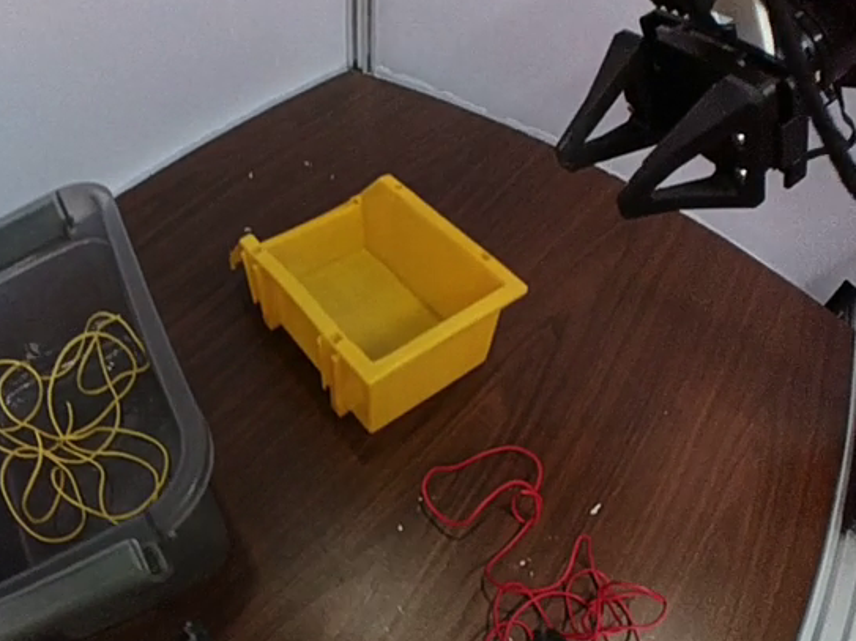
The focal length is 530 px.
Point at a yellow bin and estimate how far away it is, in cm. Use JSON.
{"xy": [385, 293], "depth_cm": 40.2}
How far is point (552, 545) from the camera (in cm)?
29.6
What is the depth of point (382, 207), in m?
0.379
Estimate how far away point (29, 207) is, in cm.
28.3
